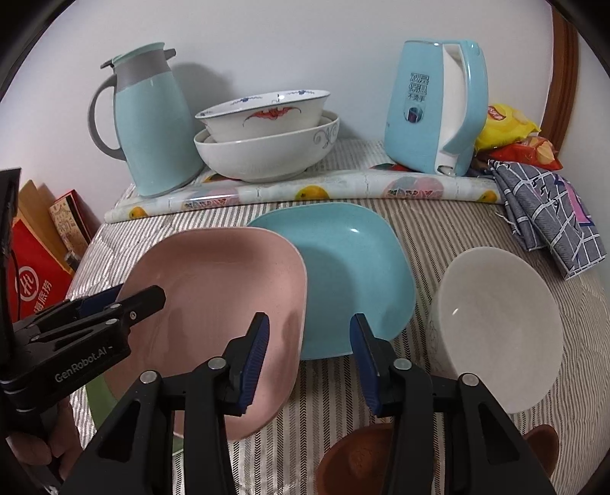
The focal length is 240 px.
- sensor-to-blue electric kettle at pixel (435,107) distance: 8.5 inches.
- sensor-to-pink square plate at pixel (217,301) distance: 6.1 inches.
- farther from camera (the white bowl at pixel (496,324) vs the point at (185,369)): The white bowl at pixel (496,324).
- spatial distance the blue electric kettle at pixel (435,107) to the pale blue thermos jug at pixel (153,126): 14.6 inches.
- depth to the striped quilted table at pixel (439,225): 9.4 inches.
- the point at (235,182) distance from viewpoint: 11.1 inches.
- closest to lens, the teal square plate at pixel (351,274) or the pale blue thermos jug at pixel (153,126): The teal square plate.
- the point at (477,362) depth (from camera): 5.7 inches.
